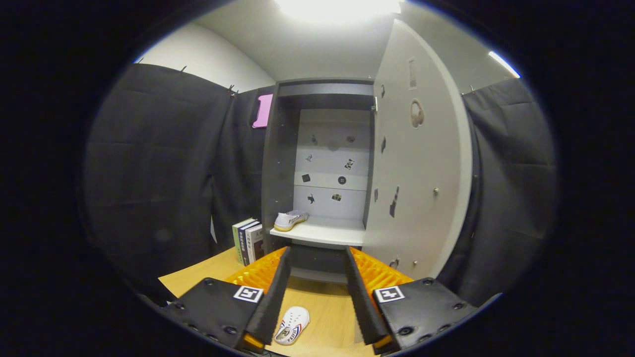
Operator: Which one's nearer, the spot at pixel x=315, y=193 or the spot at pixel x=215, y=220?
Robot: the spot at pixel x=315, y=193
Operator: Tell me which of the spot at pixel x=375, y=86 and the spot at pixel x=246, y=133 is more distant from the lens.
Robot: the spot at pixel x=246, y=133
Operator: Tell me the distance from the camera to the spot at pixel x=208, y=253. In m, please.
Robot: ~0.867 meters
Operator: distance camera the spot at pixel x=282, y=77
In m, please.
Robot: ~1.685 meters
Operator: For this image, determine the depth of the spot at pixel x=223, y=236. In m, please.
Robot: ~1.005 meters
